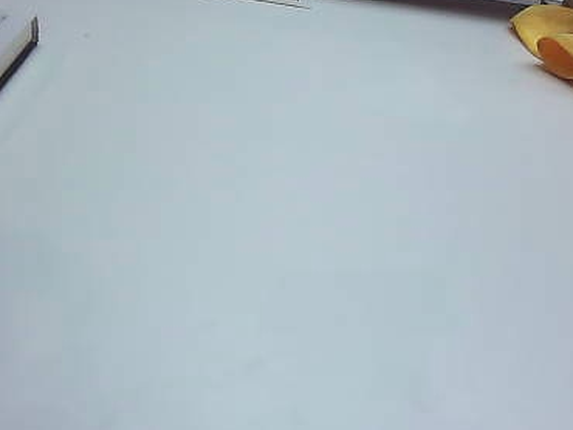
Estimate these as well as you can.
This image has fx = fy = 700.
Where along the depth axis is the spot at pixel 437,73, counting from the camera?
about 58.1 centimetres
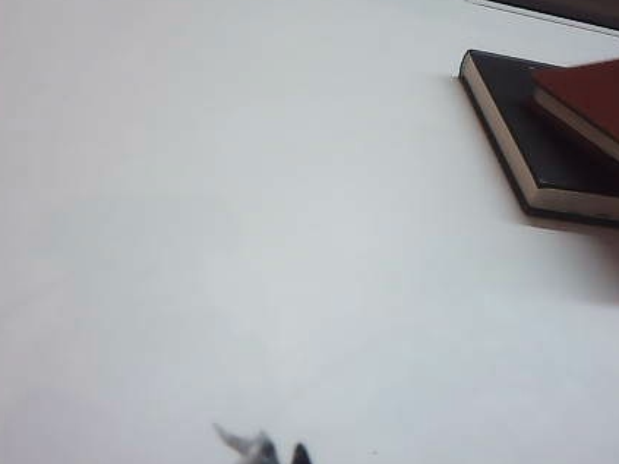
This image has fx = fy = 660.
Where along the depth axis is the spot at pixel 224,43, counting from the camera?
about 46.8 centimetres
